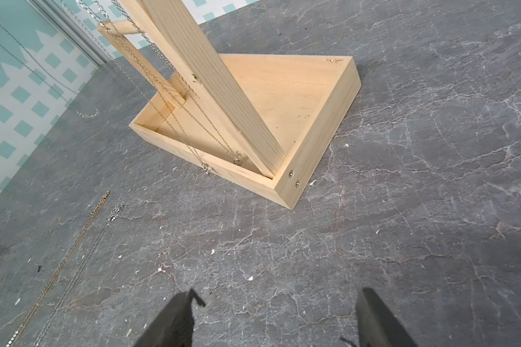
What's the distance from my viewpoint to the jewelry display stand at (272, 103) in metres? 0.375 m
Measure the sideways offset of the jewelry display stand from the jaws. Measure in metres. left: 0.004 m
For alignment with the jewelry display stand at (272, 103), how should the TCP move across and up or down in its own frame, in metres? left: 0.004 m, down: 0.030 m
